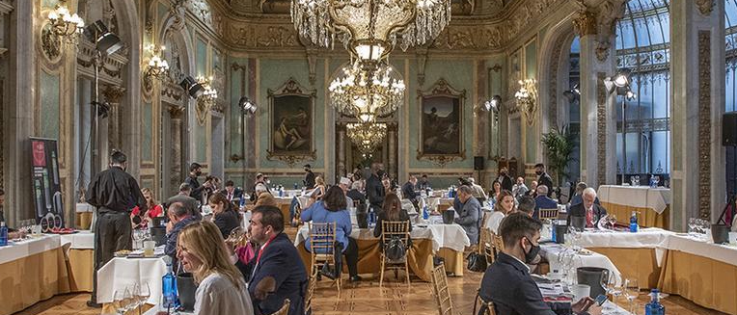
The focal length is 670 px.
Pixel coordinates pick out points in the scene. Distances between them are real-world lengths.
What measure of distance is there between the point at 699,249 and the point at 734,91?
13.9 metres

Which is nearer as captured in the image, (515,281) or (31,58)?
(515,281)

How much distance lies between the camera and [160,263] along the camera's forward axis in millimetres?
6672

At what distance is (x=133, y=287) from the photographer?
11.0 feet

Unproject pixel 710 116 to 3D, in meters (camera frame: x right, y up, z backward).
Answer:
(5.28, 0.64, -10.27)

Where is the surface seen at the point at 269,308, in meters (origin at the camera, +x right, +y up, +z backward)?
(-0.60, -0.93, -4.13)

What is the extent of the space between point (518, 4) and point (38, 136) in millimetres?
14986

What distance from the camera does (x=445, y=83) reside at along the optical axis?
23.4m

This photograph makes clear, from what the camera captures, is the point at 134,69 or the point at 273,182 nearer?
the point at 134,69

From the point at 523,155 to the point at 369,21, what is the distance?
1218 cm

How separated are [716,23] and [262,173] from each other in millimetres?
15732

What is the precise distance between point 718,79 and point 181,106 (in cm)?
1266

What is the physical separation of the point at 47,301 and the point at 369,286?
411 centimetres

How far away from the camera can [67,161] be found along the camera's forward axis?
1102cm

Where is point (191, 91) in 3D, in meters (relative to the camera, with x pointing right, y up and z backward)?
(-4.54, 1.68, -17.50)

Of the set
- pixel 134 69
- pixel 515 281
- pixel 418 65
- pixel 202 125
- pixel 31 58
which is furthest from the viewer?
pixel 418 65

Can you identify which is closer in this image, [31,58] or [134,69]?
[31,58]

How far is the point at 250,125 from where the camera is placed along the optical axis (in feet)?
76.5

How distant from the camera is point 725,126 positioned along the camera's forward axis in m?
9.77

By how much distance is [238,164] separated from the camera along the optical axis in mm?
22937

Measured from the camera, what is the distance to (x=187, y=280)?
3.76 metres

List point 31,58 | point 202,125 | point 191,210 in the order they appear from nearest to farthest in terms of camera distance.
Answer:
point 191,210 → point 31,58 → point 202,125

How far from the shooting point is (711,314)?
24.1 feet
